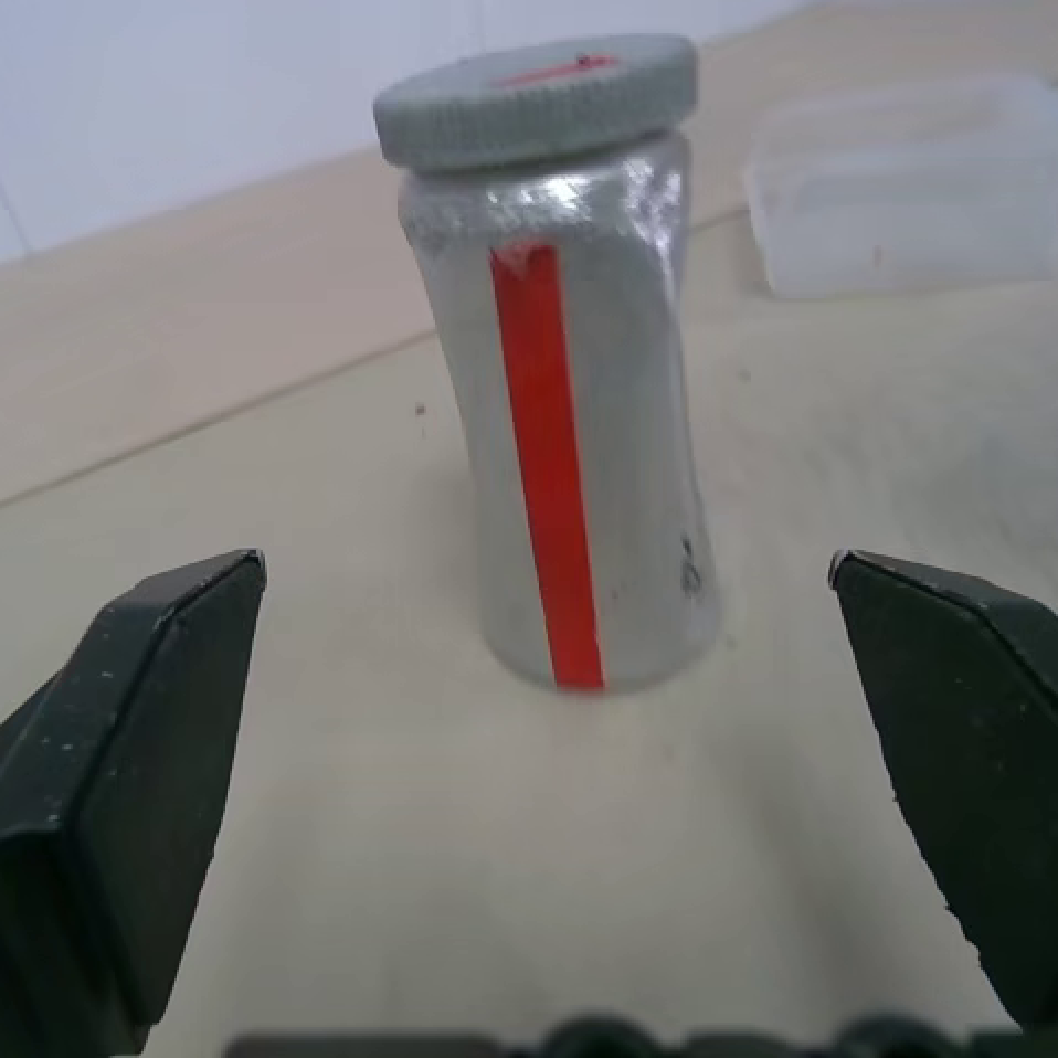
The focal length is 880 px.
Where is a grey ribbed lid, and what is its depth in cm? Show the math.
Pixel: (559, 98)
Edges: (379, 129), (695, 76)
Span in the image = √((695 − 379)² + (129 − 76)²) = 320 px
Real span ≈ 4.6 cm
Depth = focal length × real span / span in the image = 880 × 4.6 / 320 = 12.6 cm
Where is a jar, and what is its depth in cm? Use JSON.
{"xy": [544, 197], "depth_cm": 12.2}
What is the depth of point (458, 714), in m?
0.17
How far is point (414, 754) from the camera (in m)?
0.16
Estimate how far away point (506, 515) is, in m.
0.15
